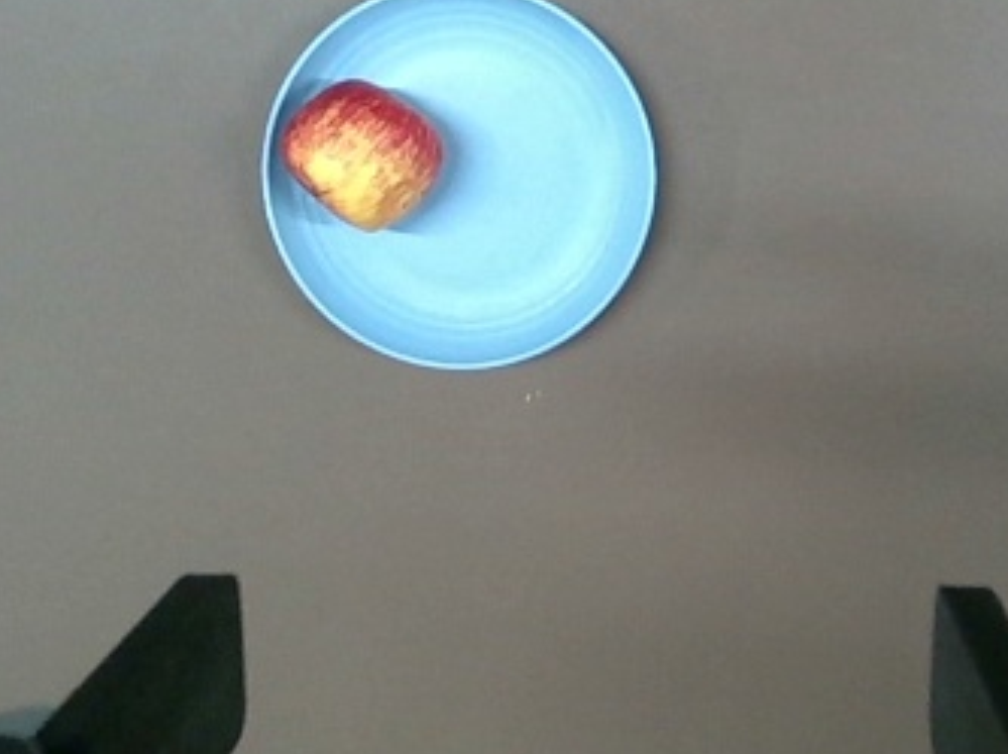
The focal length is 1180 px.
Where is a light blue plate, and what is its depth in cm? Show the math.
Position in the image: (522, 243)
Opposite edges: (264, 174), (655, 174)
Apparent span = 655 - 264 = 391 px
True span ≈ 19.9 cm
Distance from the camera = focal length × true span / apparent span = 1180 × 19.9 / 391 = 60.1 cm
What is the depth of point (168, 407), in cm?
63.0
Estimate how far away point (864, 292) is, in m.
0.636
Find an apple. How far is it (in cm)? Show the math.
Position in the image: (361, 149)
Opposite edges: (313, 99), (418, 204)
Apparent span = √((418 - 313)² + (204 - 99)²) = 148 px
True span ≈ 6.9 cm
Distance from the camera = focal length × true span / apparent span = 1180 × 6.9 / 148 = 55.0 cm
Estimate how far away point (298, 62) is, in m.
0.585
